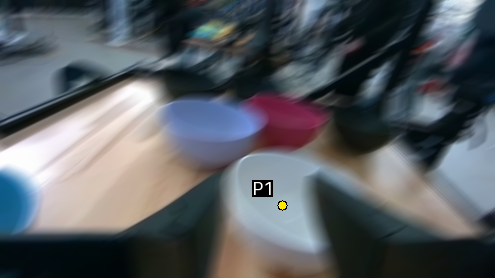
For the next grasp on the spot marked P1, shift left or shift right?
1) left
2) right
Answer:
2
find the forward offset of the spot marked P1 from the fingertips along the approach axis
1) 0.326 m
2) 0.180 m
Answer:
2
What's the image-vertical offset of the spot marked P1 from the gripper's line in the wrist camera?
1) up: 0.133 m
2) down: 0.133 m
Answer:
2
